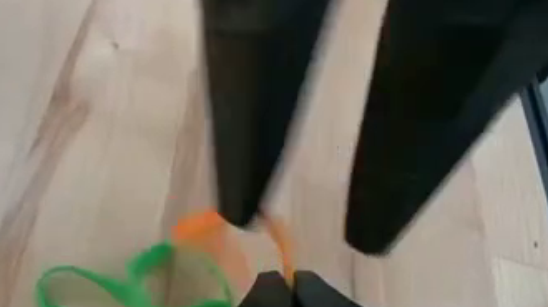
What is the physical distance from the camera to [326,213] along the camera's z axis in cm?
20.8

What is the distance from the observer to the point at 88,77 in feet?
0.652

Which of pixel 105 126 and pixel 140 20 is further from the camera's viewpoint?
pixel 140 20

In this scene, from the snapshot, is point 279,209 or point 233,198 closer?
point 233,198

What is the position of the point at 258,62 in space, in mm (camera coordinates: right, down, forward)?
(-3, -14, 87)

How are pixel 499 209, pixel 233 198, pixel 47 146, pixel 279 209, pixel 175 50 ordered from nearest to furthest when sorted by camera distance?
pixel 233 198
pixel 47 146
pixel 279 209
pixel 175 50
pixel 499 209

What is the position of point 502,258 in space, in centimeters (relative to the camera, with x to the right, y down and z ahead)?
(9.8, 4.6, 23.5)

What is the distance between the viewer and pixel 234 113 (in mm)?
95

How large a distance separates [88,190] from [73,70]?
0.051 metres

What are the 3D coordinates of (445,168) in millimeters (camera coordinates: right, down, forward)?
(35, 3, 113)

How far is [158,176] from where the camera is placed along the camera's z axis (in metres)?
0.186

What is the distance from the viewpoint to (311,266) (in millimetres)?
191

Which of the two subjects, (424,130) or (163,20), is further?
(163,20)

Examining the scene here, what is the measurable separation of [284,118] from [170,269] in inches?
3.64

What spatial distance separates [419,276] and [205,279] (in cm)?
8.8

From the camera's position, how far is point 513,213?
257 mm

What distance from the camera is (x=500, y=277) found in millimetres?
228

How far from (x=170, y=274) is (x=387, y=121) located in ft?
0.281

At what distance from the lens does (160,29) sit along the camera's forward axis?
230 mm

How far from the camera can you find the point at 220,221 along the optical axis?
0.185 m

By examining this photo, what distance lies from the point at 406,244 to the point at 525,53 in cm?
12.3

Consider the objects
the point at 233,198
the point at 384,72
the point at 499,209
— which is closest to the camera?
the point at 233,198

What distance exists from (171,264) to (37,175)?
0.052m
